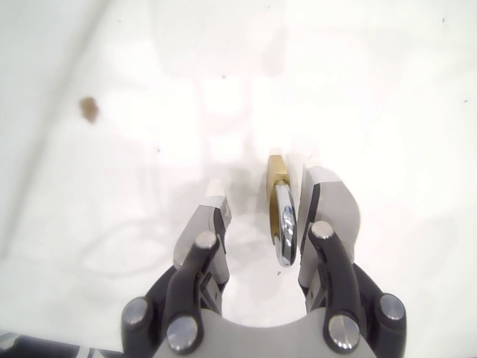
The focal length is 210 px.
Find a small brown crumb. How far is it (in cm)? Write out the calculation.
Location: (89, 108)
Edges: (85, 97), (94, 122)
Size in pixels = √((94 - 85)² + (122 - 97)²) = 27 px
True size ≈ 1.5 cm
Depth = focal length × true size / size in pixels = 210 × 1.5 / 27 = 11.7 cm
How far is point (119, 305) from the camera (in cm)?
18.4
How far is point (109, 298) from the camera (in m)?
0.18
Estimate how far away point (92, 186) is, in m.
0.14
